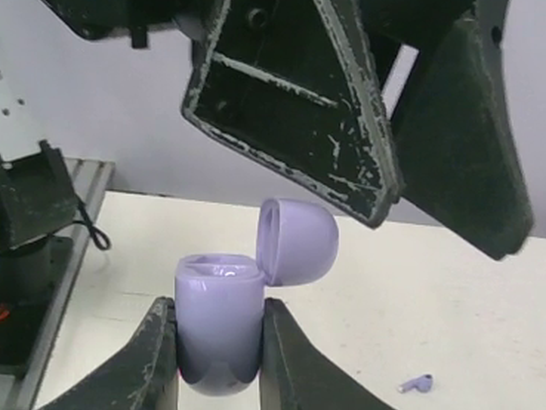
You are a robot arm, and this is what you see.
The distance separating the lilac charging case @ [224, 287] and the single purple earbud @ [418, 385] is roughly 44.4 cm.
Along the camera's viewing axis, the surface at [236, 42] is 18.8 cm out.
Seen from the camera, the single purple earbud @ [418, 385] lies at a depth of 51.5 cm.
